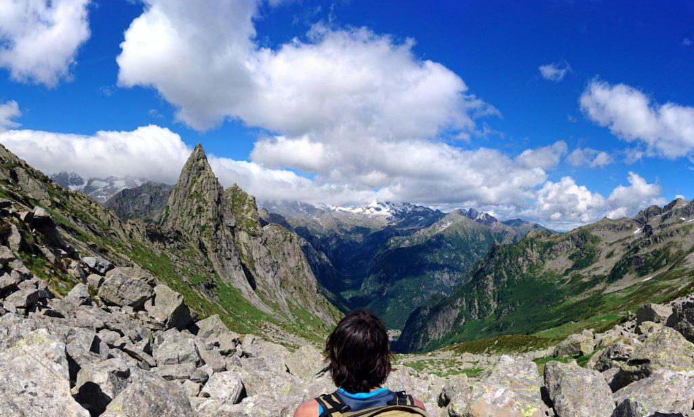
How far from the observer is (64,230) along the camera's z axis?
249 feet

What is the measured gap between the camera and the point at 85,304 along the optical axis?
78.5 ft

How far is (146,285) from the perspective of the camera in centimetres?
3012

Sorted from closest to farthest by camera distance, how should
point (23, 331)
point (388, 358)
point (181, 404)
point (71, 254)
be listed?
point (388, 358) → point (181, 404) → point (23, 331) → point (71, 254)

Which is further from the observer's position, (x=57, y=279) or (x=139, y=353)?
(x=57, y=279)

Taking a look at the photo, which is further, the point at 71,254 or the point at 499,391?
the point at 71,254

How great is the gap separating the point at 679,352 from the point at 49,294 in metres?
34.0

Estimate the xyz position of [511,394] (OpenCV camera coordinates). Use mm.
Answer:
(6935, 7864, 14344)

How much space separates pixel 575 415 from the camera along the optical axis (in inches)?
533

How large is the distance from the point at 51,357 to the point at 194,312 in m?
24.8

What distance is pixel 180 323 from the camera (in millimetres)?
30547

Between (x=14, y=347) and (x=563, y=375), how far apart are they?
20.2 meters

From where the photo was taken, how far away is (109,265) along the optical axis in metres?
34.3

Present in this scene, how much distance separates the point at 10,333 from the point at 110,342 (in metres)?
6.12

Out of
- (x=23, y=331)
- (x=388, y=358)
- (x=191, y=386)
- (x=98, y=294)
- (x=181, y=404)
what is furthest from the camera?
(x=98, y=294)

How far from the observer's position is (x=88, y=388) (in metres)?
11.4

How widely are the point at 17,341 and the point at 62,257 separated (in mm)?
23425

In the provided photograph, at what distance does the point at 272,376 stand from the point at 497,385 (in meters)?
12.1

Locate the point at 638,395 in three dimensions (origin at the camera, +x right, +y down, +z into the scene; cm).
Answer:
(1009, 648, 1178)

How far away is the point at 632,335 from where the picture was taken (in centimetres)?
2516

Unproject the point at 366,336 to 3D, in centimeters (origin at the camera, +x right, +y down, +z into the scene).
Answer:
(35, 222, 589)

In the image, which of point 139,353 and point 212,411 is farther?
point 139,353

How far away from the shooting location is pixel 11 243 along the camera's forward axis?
92.9 feet
